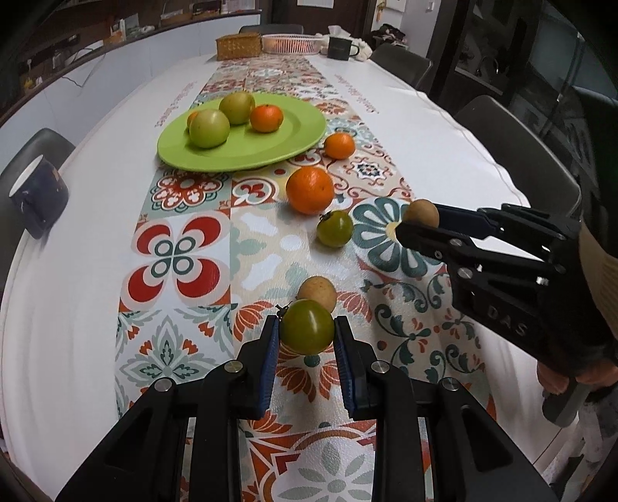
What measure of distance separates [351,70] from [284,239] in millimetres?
694

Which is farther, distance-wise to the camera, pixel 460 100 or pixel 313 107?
pixel 460 100

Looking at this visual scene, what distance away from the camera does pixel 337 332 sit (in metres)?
0.104

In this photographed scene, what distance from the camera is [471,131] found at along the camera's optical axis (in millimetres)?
392

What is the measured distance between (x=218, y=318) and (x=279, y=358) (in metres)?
0.050

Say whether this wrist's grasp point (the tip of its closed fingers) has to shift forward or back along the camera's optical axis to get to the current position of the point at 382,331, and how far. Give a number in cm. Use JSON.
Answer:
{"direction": "forward", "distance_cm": 2.6}

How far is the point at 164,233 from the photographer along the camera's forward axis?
0.603 ft

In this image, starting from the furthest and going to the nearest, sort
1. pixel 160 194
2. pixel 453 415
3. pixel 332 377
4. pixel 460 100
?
pixel 460 100, pixel 160 194, pixel 332 377, pixel 453 415

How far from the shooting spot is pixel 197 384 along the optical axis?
0.232ft

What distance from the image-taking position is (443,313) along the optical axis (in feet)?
0.545

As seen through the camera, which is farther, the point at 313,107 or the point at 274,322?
the point at 313,107

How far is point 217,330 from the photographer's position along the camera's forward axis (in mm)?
148

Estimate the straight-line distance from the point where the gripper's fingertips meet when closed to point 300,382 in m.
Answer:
0.041

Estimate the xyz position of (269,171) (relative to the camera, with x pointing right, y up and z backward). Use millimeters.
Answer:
(-39, 94, -232)

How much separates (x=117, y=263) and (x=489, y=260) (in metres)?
0.268

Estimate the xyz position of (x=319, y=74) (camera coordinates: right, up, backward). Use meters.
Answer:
(0.033, 0.487, -0.472)

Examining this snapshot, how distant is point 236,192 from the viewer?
0.214 metres

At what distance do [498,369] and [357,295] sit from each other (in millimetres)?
150

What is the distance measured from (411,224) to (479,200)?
0.212 meters

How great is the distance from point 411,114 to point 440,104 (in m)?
1.724

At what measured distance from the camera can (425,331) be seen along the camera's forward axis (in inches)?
6.20

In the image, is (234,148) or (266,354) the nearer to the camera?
(266,354)

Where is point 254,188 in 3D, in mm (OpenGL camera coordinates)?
(-50, 72, -218)

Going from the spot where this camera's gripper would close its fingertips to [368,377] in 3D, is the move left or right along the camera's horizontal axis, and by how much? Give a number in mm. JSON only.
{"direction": "right", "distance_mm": 22}

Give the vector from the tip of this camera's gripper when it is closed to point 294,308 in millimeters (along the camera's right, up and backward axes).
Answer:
(-5, 13, 20)

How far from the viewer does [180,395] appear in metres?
0.063

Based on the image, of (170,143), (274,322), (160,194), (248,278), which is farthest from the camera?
(170,143)
